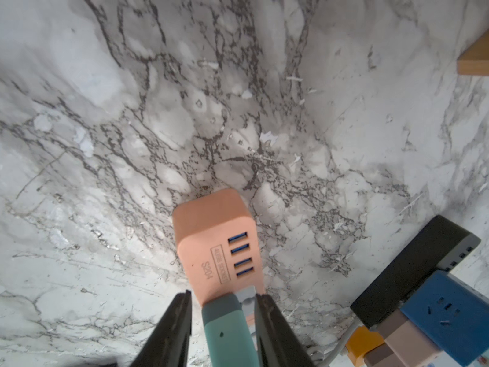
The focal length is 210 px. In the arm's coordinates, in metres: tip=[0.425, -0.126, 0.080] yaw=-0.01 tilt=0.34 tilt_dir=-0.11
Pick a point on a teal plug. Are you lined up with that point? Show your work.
Teal plug: pixel (223, 330)
Where the gripper would land: (203, 251)
Gap right in the image: about 0.005 m
Gap up in the image: about -0.044 m
Image right, in the arm's axes = (cos(yaw), sin(yaw)) = (cos(-0.01), sin(-0.01)) = (1.000, -0.010)
Image up, in the arm's axes = (-sin(yaw), cos(yaw)) = (0.010, 1.000)
Move = gap right * image right + gap up * image up = 0.005 * (1.000, -0.010) + (-0.044) * (0.010, 1.000) = (0.005, -0.044) m
Target = tip + move = (0.425, -0.126) + (0.005, -0.044) = (0.430, -0.170) m
Distance to move = sqrt(0.005^2 + (-0.044)^2) = 0.044 m
Lined up (within 0.02 m)? 0.044 >= 0.02, so no
